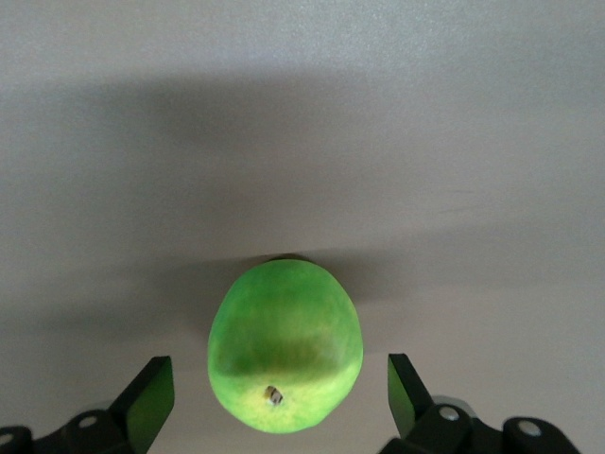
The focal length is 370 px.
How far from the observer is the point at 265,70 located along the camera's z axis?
0.556ft

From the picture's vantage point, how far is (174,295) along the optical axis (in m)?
0.22

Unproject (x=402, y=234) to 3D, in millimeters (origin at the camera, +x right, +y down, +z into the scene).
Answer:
(55, 3, 206)

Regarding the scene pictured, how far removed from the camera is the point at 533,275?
22.0 centimetres

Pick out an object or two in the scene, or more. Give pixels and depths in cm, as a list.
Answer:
- apple [285,346]: 16.2 cm

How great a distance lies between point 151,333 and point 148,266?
49mm

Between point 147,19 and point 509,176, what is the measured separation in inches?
7.58

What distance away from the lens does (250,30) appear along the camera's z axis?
163mm

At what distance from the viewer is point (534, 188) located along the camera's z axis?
0.20 m

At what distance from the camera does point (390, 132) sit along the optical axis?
18.3 cm

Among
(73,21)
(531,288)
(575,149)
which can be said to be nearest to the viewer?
(73,21)

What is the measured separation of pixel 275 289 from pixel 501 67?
15.1 centimetres

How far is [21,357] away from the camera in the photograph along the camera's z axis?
233 mm

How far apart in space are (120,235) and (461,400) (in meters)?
0.25

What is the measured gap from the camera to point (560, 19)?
0.541ft

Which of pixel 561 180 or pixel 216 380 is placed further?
pixel 561 180

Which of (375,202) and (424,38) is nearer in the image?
(424,38)

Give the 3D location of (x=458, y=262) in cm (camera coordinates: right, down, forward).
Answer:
(9.1, 2.0, 21.5)
